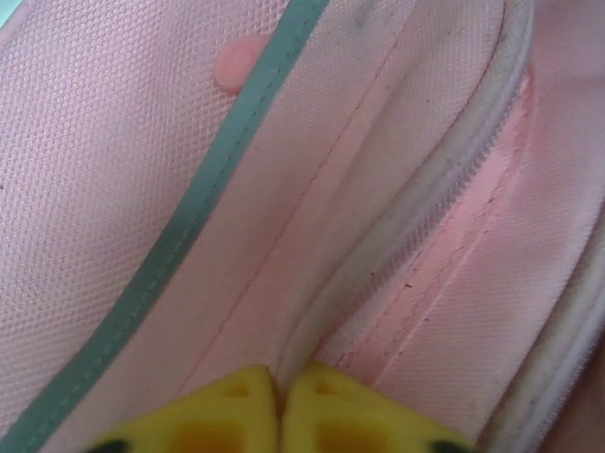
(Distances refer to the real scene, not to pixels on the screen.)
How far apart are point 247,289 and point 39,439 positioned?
2.32 inches

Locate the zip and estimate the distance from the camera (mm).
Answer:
(430,180), 100 mm

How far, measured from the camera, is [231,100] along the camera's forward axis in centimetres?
11.1

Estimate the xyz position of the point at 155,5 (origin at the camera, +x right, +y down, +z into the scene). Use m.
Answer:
(-0.038, -0.058, 0.119)

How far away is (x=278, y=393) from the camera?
8.0 centimetres

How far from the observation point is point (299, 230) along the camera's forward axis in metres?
0.108

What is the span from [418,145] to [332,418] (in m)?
0.059

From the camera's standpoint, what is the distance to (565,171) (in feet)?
0.363

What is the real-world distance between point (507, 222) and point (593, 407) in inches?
1.65

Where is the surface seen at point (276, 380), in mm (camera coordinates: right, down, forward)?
(-5, 27, 84)

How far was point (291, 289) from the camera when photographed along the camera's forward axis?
0.103 m

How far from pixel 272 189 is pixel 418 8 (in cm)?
5.8

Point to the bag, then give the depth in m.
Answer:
(75, 204), 0.115 m

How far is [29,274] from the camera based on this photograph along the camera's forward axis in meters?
0.114

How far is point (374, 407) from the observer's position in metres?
0.075

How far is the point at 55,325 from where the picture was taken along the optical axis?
0.111 m
